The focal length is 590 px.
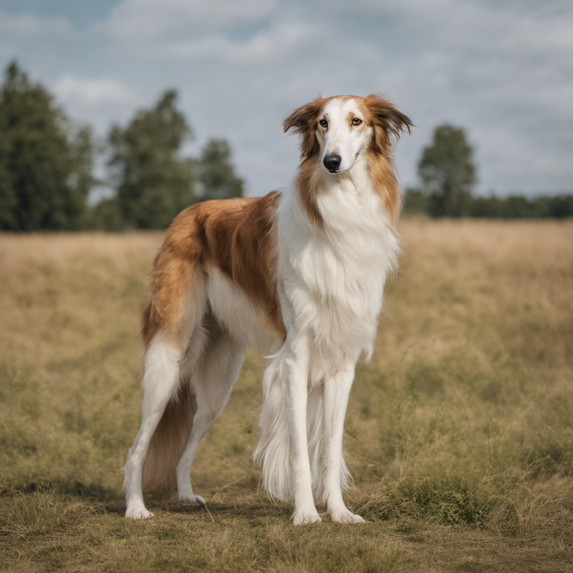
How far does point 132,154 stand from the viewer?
1668 inches

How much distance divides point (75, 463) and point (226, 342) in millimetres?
1863

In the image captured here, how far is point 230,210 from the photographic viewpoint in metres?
4.98

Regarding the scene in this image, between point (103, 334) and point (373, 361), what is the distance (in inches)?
209

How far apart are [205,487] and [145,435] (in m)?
0.99

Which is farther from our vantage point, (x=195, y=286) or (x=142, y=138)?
(x=142, y=138)

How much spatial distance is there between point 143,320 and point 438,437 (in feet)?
8.96

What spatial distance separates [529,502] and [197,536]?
7.90 feet

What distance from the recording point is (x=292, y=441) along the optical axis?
13.1 feet

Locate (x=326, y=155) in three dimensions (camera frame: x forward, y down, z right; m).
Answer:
(3.65, -0.81, 0.25)

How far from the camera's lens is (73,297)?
13.5m

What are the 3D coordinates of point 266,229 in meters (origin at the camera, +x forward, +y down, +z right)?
(4.54, -0.44, -0.16)

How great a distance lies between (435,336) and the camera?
8859 millimetres

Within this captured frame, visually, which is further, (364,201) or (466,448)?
(466,448)

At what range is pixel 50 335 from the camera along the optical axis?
11914 millimetres

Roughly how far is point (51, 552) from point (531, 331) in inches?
342

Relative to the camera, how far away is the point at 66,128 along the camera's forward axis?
38438 millimetres

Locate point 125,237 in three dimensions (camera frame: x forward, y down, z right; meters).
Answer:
(18.95, -1.57, -5.17)

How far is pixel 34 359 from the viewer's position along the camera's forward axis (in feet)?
33.8

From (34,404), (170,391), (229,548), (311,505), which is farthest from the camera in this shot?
(34,404)

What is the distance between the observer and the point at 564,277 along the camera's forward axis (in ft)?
40.3

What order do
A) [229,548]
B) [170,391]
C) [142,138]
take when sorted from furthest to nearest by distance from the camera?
1. [142,138]
2. [170,391]
3. [229,548]

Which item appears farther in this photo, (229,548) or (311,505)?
(311,505)
